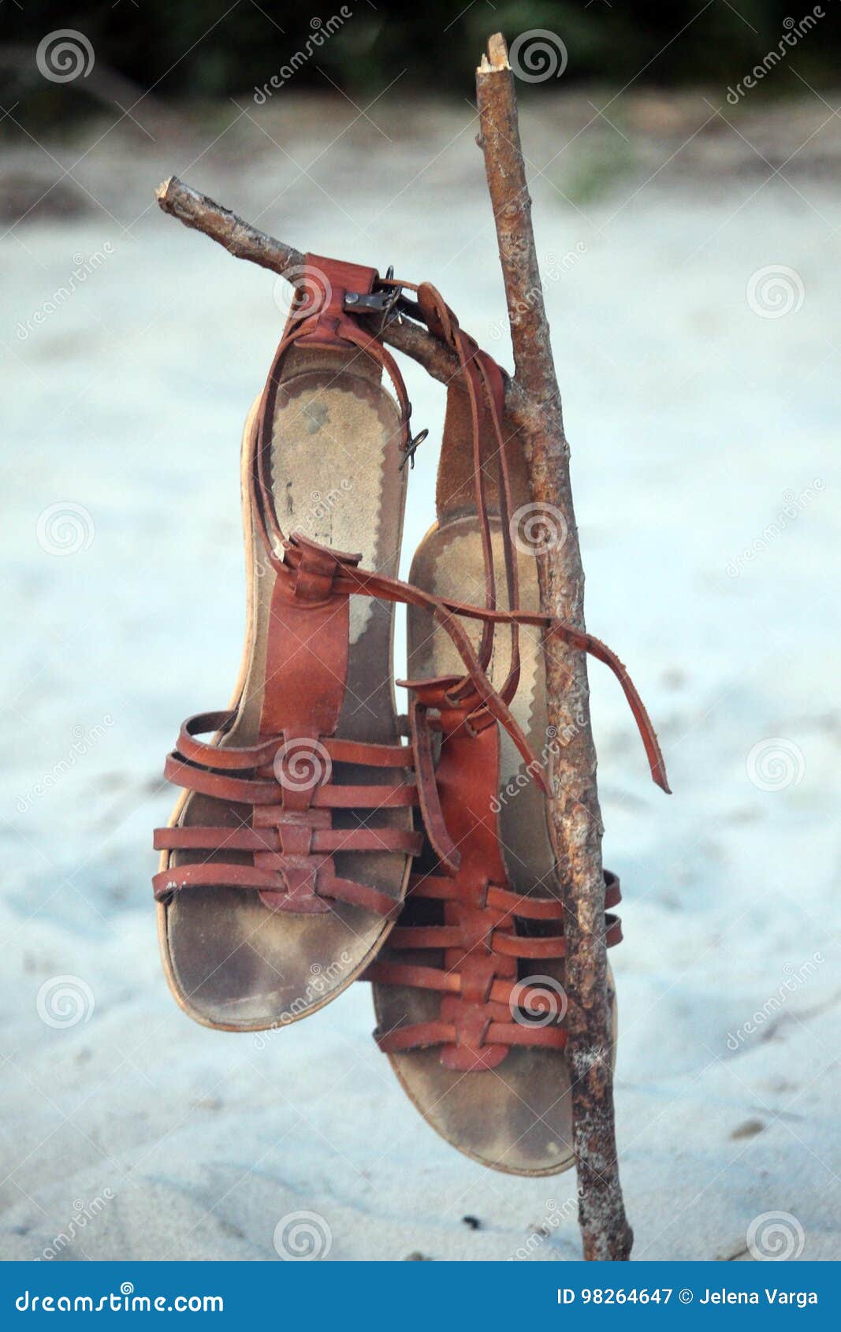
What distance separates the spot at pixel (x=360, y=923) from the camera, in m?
0.837m.
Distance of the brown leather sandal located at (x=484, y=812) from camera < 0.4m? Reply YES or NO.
NO.
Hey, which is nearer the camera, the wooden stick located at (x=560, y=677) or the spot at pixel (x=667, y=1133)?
The wooden stick located at (x=560, y=677).
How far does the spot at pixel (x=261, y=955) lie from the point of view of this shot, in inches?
32.8in.
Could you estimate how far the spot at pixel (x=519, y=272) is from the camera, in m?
0.837m.
